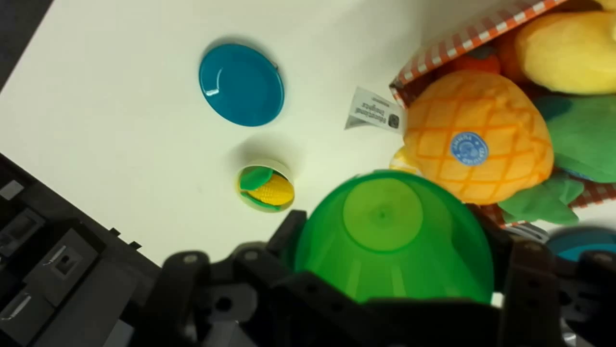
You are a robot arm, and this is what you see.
Prompt: Switching sharp focus from the green cup to the blue disc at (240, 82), should the focus distance move nearer or farther?
A) farther
B) nearer
Response: A

Prompt: Which edge should a side-to-side scan start from, right or left, if the green cup is meant to come ahead of the blue disc?
A) left
B) right
Response: B

Prompt: A rangefinder aimed at the green cup accidentally measured the blue disc instead. Is the resulting reading for the green cup too high or too low?
A) too high
B) too low
Response: A

Prompt: Suppose this photo were printed on window glass so it reads correctly from indoors. Seen from indoors, is the green cup to the right or left of the blue disc?
A) right
B) left
Response: A

